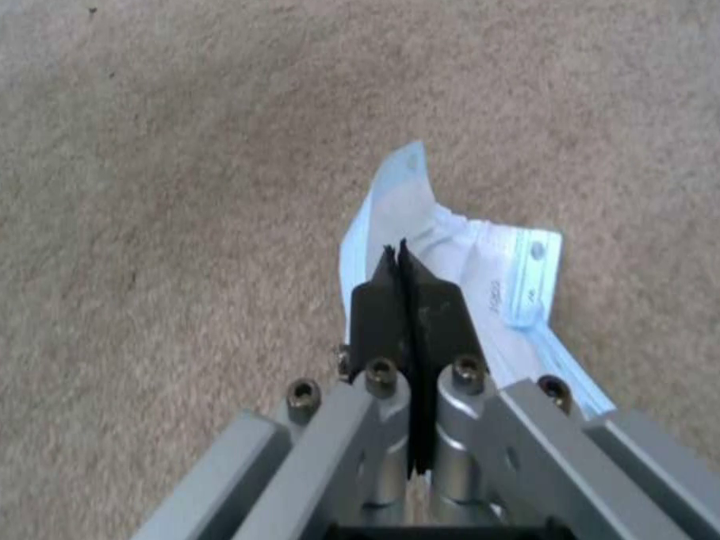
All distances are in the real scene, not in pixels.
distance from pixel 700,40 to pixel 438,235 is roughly 8 in
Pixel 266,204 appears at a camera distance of 8 in.
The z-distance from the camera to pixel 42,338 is 7 in.
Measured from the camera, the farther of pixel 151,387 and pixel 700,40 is pixel 700,40.
